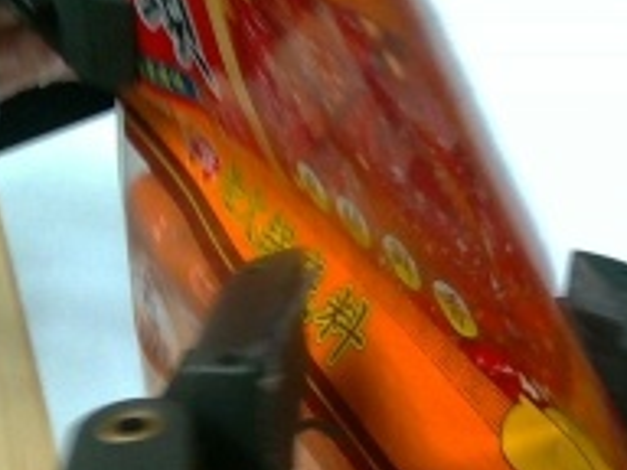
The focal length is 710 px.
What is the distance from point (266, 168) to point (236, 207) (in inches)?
0.57

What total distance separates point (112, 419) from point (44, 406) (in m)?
0.288

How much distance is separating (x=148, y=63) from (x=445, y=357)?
90 mm

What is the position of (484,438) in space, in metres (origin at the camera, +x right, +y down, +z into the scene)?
(0.027, 0.032, 0.107)

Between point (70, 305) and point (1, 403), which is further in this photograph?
point (70, 305)

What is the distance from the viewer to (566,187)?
35.9 centimetres

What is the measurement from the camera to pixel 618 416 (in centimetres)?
8.1

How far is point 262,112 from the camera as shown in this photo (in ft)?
0.428

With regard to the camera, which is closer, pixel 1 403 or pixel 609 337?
pixel 609 337

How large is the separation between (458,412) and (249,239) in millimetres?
57

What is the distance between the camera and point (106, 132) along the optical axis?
51.9 cm

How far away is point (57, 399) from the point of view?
0.328 metres

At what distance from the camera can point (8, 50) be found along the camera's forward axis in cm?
24.0

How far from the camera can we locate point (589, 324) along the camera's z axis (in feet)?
0.295

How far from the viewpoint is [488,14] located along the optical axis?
0.532 m

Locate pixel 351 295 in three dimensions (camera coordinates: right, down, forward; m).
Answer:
(0.007, 0.011, 0.125)

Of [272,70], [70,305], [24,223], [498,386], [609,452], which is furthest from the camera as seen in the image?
[24,223]

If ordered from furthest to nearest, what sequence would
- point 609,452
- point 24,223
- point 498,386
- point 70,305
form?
point 24,223, point 70,305, point 498,386, point 609,452

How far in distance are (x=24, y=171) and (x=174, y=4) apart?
0.400 m

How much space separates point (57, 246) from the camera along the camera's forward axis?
423 millimetres

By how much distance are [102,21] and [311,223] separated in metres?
0.063

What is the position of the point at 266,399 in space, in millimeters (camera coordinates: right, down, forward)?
(-5, 18, 75)

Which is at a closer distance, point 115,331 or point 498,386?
point 498,386
